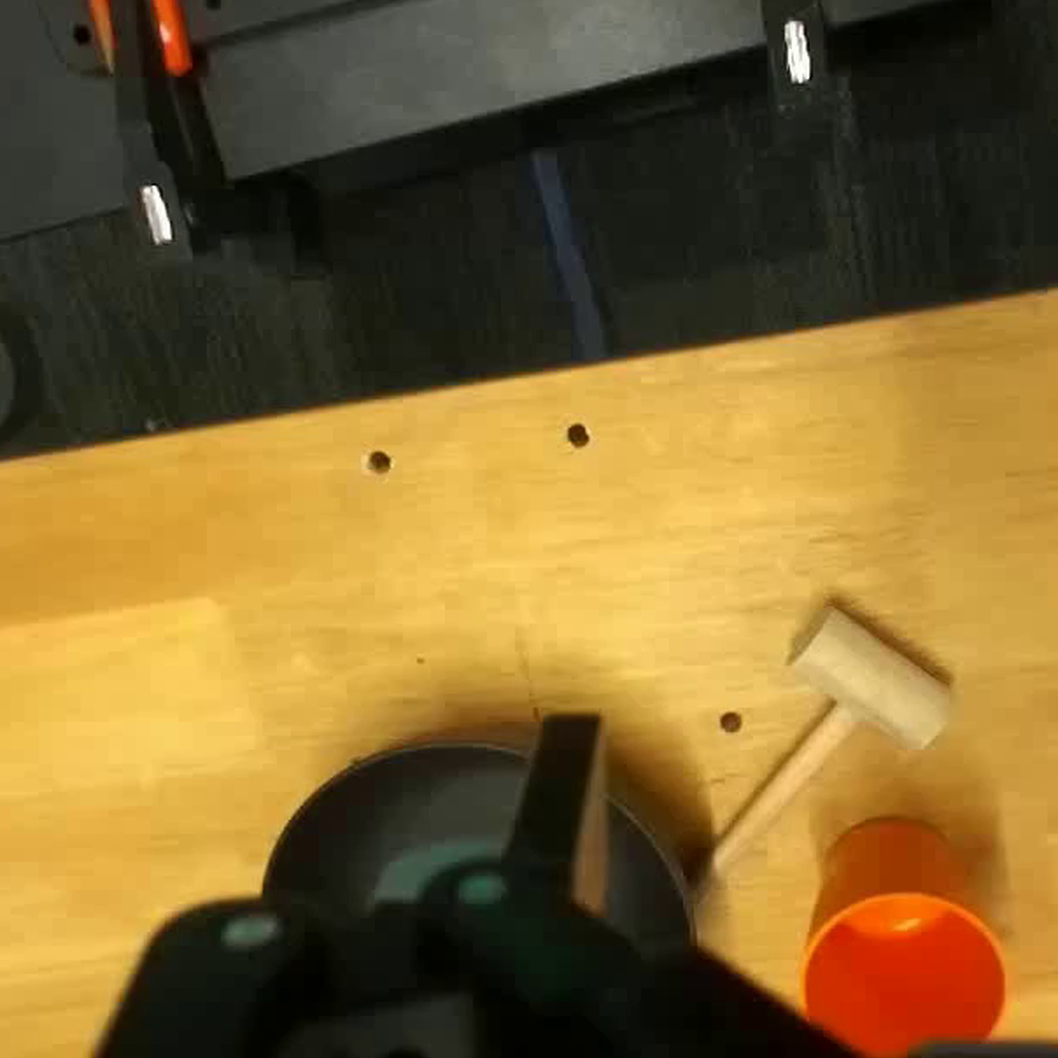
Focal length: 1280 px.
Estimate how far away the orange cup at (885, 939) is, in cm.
53.4
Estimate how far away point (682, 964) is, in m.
0.096
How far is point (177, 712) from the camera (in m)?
0.554
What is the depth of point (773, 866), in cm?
55.0
